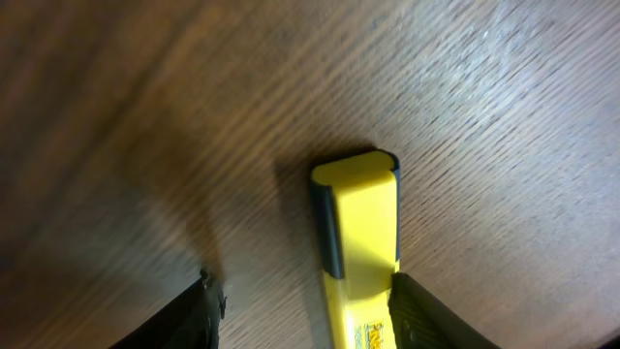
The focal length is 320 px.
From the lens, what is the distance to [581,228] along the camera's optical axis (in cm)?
13.4

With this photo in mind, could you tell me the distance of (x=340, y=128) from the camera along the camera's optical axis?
82 millimetres

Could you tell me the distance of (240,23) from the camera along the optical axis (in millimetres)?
64

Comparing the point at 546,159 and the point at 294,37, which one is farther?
the point at 546,159

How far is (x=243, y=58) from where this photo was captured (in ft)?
0.223

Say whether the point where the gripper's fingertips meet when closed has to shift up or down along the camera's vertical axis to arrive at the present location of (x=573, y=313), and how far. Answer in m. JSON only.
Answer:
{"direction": "down", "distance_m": 0.044}

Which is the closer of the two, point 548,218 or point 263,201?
point 263,201

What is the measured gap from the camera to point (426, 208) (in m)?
0.105

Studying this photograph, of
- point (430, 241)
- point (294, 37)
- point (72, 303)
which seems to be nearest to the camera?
point (294, 37)

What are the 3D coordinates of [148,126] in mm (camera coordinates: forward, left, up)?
(70, 36, 11)

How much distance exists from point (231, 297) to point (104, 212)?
0.157 ft

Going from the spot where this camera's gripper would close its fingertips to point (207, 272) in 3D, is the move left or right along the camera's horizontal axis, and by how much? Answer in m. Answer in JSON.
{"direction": "left", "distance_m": 0.030}

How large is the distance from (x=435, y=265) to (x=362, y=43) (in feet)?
0.296

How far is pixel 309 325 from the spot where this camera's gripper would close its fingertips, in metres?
0.037

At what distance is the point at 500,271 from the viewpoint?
0.136m

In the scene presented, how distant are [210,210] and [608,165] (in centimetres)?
14.3

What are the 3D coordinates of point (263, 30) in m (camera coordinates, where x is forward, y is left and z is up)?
(0.066, 0.009, 0.030)

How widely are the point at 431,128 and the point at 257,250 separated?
6.3 centimetres

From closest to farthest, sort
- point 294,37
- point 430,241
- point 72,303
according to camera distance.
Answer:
point 294,37, point 72,303, point 430,241

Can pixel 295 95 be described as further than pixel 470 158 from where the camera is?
No

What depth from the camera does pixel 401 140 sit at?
3.48 inches

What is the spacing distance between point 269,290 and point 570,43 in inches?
4.54

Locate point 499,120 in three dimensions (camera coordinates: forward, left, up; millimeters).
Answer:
(93, -57, 16)

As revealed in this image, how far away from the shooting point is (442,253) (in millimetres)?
119

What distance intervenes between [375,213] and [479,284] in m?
0.091

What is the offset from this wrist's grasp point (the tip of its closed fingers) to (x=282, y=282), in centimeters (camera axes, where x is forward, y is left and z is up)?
(1.1, 0.8, -0.2)

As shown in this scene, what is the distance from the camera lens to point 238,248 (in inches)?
3.71
